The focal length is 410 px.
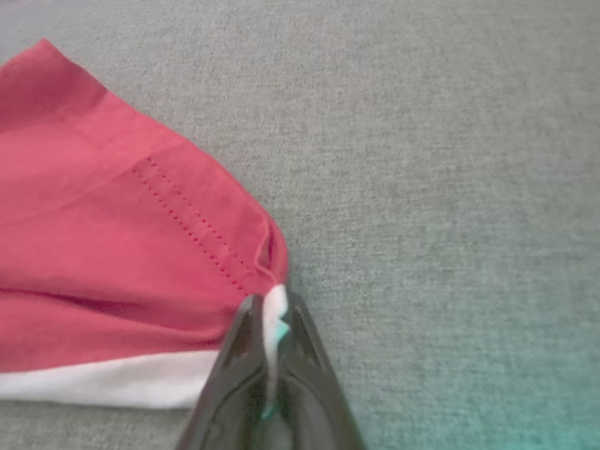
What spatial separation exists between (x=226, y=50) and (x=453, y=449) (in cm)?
16.4

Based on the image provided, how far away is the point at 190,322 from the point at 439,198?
7.0 centimetres

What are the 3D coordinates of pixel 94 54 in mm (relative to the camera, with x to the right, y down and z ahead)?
(-97, -80, 195)

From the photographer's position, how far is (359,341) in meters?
0.088

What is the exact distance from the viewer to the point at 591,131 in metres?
0.120

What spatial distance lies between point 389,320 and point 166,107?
0.113 m

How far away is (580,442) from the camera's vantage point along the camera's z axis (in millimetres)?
72

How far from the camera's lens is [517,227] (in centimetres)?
10.2

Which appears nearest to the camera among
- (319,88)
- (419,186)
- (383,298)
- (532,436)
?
(532,436)

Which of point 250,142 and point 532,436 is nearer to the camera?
point 532,436

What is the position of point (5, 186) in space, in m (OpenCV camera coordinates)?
(-0.087, -0.012, 0.116)

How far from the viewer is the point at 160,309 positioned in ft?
0.311

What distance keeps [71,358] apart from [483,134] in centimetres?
12.4

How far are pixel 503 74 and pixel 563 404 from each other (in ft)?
0.345

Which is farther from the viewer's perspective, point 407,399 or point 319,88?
point 319,88

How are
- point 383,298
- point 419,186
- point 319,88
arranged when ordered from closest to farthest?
point 383,298, point 419,186, point 319,88

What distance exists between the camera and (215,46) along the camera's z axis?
0.181 metres

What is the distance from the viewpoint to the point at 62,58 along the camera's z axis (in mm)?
145

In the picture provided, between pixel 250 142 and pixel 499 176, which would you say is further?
pixel 250 142

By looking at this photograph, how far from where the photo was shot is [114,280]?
97 millimetres

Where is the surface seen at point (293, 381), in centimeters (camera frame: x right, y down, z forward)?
(-0.1, 2.8, 7.1)

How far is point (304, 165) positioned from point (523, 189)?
5.8cm

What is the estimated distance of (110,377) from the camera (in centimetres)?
8.6
